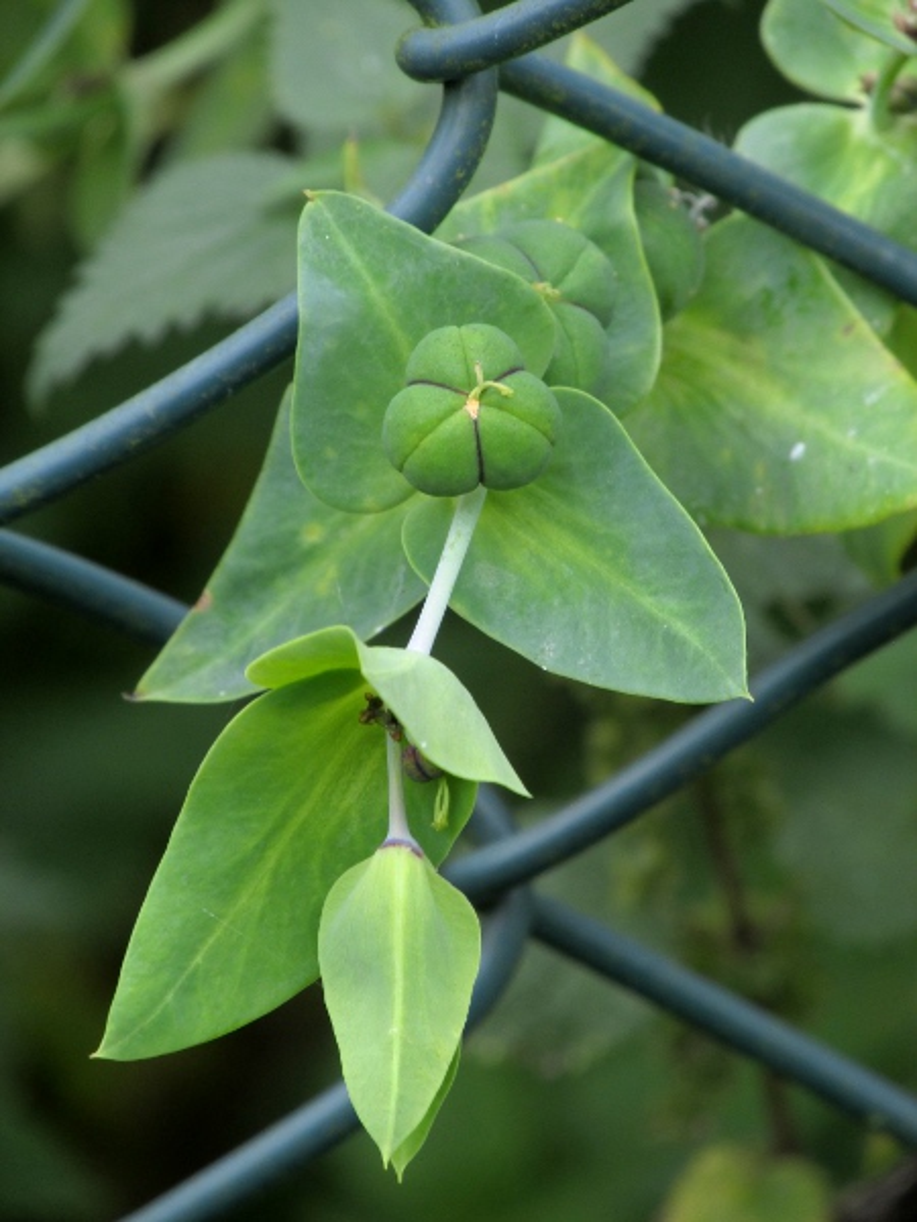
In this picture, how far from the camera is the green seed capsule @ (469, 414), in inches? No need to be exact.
Somewhere near 7 in.
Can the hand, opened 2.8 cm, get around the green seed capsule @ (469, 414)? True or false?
True
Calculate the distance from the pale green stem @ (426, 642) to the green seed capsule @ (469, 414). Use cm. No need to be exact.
2 cm
